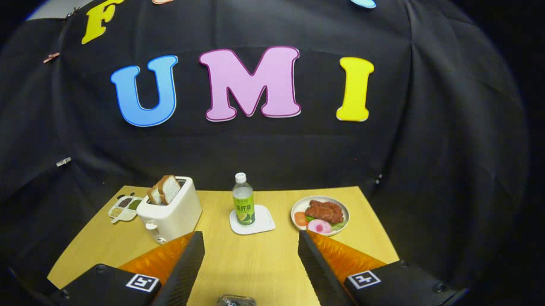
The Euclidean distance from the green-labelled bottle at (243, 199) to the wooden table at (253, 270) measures 23.2 cm.
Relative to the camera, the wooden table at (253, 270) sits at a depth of 42.1 cm.
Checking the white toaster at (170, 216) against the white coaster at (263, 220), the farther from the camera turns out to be the white coaster.
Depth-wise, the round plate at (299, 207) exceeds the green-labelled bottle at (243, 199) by 14.2 cm.
